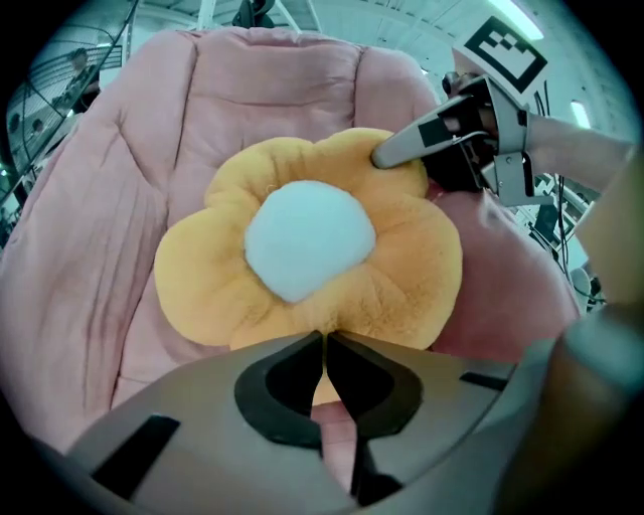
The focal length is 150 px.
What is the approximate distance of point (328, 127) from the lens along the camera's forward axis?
0.238 metres

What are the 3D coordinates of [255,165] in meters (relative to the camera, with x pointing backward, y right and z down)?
(-0.125, -0.065, -0.087)

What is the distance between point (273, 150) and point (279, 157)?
1.1cm

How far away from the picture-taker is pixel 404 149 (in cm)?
9.4

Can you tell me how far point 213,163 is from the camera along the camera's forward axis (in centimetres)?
20.5

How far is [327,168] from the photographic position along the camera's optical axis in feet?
0.451

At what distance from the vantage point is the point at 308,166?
5.41 inches

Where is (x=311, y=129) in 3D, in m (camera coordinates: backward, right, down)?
(-0.237, -0.022, -0.241)

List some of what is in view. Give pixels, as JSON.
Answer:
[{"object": "flower pillow", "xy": [301, 241]}]

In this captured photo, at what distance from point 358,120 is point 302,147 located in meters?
0.214

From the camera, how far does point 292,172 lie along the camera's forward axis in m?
0.136

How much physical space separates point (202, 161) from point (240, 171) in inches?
6.66

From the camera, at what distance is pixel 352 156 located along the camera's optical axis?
0.134 metres

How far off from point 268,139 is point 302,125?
71mm

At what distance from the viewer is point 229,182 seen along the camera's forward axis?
0.393ft
